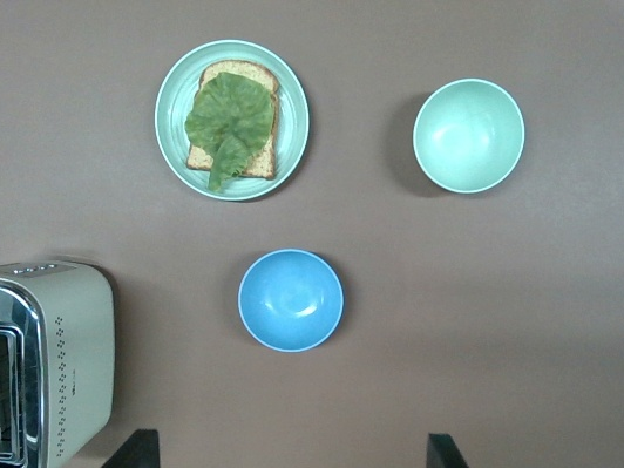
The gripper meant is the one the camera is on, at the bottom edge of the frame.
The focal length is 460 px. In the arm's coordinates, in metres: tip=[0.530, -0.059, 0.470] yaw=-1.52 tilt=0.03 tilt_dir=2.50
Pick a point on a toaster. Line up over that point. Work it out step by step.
Toaster: pixel (28, 325)
Going straight down, the gripper lands at: (322, 294)
Error right in the picture ≈ -0.302 m
Error up in the picture ≈ -0.007 m
Picture right, in the arm's axes = (cos(yaw), sin(yaw)) = (cos(-1.52), sin(-1.52)) = (0.051, -0.999)
Picture up, in the arm's axes = (-sin(yaw), cos(yaw)) = (0.999, 0.051)
Move = error right · picture right + error up · picture up = -0.302 · (0.051, -0.999) + (-0.007) · (0.999, 0.051) = (-0.022, 0.301) m
New position = tip + move = (0.530, -0.059) + (-0.022, 0.301) = (0.508, 0.242) m
Distance to move = √((-0.022)² + 0.301²) = 0.302 m
Lined up already (within 0.02 m)? 0.302 ≥ 0.02, so no
